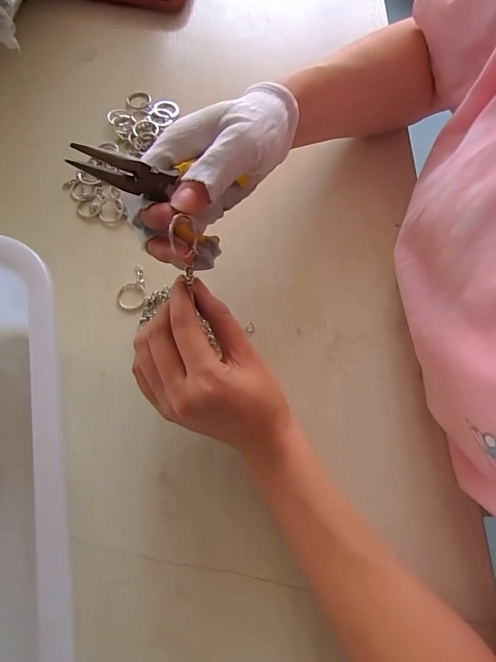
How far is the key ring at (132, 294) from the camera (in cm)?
31.7
